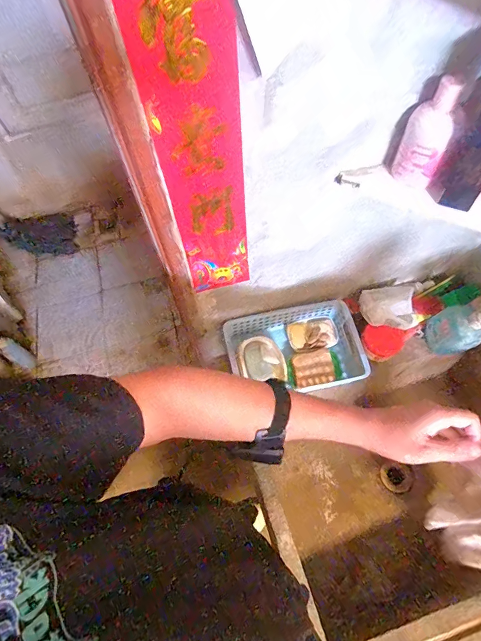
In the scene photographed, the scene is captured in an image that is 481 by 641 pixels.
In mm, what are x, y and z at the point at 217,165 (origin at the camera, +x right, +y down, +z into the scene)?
(-28, -189, 462)

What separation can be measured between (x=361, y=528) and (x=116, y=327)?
2.200ft

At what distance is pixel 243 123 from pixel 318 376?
514mm

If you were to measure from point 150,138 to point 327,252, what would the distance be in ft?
1.229

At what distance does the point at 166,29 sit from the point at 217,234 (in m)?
0.267

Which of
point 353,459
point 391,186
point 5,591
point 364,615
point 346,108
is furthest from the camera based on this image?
point 353,459

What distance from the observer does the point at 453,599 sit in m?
0.625

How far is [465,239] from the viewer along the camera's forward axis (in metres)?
0.758

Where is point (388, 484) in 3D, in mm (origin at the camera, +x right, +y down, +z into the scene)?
(334, 370, 854)

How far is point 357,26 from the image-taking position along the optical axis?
1.204 feet

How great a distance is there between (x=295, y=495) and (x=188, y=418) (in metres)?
0.548

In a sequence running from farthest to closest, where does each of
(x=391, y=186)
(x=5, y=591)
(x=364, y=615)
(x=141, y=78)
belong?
(x=364, y=615) → (x=391, y=186) → (x=141, y=78) → (x=5, y=591)

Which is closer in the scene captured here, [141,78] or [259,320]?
[141,78]

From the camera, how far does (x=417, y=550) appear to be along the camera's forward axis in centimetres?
72.9

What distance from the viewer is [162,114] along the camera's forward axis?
389mm

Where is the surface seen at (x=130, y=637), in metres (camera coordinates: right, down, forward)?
(-0.092, 0.267, 0.318)

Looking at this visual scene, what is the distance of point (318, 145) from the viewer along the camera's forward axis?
476 mm

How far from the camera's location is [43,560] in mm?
216

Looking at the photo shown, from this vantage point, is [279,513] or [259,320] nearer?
[279,513]

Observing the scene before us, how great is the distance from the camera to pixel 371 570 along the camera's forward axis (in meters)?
0.716

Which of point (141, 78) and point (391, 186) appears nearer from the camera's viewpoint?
point (141, 78)

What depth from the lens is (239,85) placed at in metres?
0.382

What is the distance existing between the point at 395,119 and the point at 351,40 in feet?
0.413
